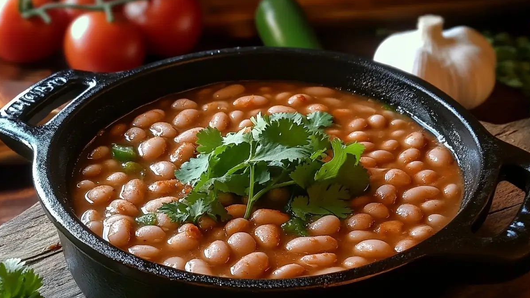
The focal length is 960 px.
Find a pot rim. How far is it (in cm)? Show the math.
Position in the image: (298, 283)
Edges: (40, 197), (495, 175)
Size in pixels = sqrt((495 - 40)**2 + (197 - 175)**2) = 456 px
Physical size ~ 16.1 cm
Depth = focal length * physical size / size in pixels = 960 * 16.1 / 456 = 33.9 cm
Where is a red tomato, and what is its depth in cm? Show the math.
Position in the image: (103, 44)
Edges: (64, 40), (145, 47)
Size in pixels = sqrt((145 - 64)**2 + (47 - 40)**2) = 81 px
Physical size ~ 4.7 cm
Depth = focal length * physical size / size in pixels = 960 * 4.7 / 81 = 55.7 cm
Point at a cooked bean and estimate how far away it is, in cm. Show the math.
Position in the image: (312, 244)
Edges: (286, 246), (338, 243)
Size in pixels = sqrt((338 - 286)**2 + (246 - 243)**2) = 52 px
Physical size ~ 2.0 cm
Depth = focal length * physical size / size in pixels = 960 * 2.0 / 52 = 36.9 cm
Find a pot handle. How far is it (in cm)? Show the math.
Position in the image: (37, 109)
Edges: (2, 140), (86, 72)
Size in pixels = sqrt((86 - 2)**2 + (140 - 72)**2) = 108 px
Physical size ~ 4.5 cm
Depth = focal length * physical size / size in pixels = 960 * 4.5 / 108 = 40.0 cm
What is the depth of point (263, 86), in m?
0.467
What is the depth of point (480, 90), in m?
0.521
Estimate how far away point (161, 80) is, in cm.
44.6
